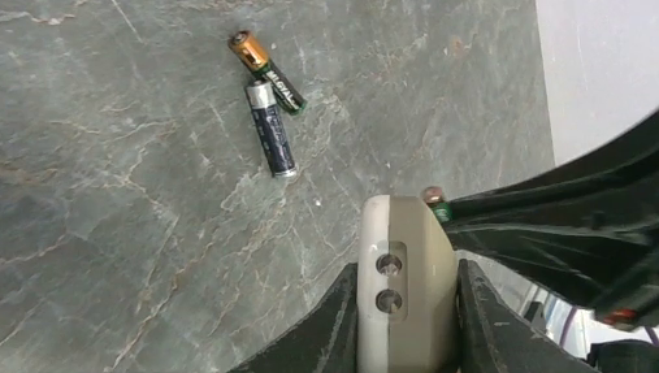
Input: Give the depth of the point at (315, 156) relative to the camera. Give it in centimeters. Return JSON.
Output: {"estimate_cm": 28}
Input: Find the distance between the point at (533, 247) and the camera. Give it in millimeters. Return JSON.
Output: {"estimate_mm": 240}
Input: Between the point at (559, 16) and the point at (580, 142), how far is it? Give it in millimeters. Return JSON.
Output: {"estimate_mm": 159}
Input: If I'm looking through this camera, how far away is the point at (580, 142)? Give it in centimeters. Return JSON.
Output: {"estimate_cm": 68}
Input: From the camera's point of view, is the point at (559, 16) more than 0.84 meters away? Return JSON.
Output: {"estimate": false}
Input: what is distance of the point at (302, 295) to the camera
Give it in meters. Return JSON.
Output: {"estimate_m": 0.27}
